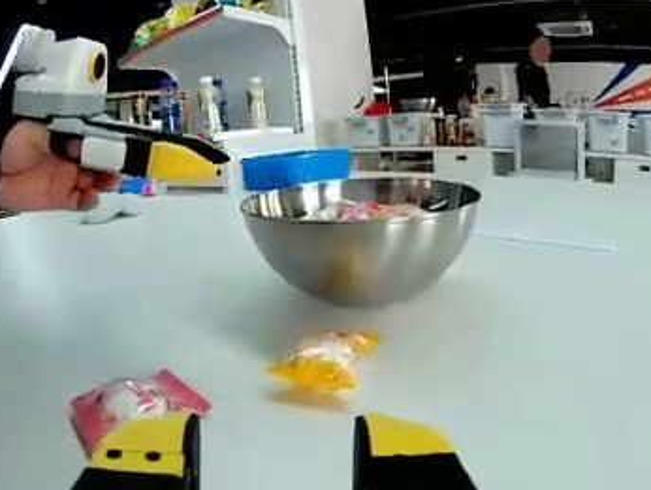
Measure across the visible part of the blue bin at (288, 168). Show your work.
True size: about 30.9 cm
Edge pixels: (244, 176), (348, 161)
Apparent size = sqrt((348 - 244)^2 + (176 - 161)^2) = 105 px
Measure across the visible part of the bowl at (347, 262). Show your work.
True size: about 15.5 cm
Edge pixels: (254, 242), (465, 242)
Apparent size = 465 - 254 = 211 px
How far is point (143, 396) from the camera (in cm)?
19.3
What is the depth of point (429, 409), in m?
0.185
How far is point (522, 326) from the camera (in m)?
0.246
